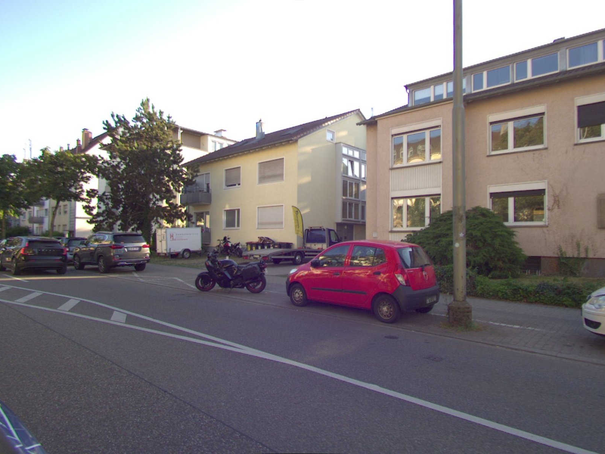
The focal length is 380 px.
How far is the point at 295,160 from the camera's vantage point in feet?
81.2

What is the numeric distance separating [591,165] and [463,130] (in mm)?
11020

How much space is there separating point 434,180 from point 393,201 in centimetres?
231

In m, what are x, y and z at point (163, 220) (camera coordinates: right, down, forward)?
(-10.82, -0.51, 29.42)

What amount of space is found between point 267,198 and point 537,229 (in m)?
16.4

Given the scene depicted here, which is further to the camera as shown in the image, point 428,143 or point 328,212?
point 328,212

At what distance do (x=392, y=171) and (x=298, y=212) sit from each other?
6.07 metres

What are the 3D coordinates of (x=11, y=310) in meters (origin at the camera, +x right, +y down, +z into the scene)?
(-5.84, 1.63, 7.56)

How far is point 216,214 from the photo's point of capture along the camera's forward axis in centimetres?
3039

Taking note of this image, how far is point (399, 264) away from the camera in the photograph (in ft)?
23.2

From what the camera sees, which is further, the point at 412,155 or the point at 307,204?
the point at 307,204

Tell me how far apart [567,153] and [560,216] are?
241 centimetres

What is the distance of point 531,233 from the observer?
51.4 feet

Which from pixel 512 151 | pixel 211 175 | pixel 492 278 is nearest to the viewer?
pixel 492 278

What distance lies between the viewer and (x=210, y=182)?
31015 mm

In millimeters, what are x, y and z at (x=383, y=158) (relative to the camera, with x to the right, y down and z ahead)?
(4110, -3410, 19227)

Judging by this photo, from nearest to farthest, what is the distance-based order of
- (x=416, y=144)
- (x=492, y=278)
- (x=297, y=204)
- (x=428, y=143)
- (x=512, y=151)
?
1. (x=492, y=278)
2. (x=512, y=151)
3. (x=428, y=143)
4. (x=416, y=144)
5. (x=297, y=204)

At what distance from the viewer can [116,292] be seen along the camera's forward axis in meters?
10.9

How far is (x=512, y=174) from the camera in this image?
16142 millimetres

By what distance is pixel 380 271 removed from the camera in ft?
23.4

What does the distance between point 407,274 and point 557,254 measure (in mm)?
11461

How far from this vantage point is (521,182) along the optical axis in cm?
1596

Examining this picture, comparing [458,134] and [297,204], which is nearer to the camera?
[458,134]
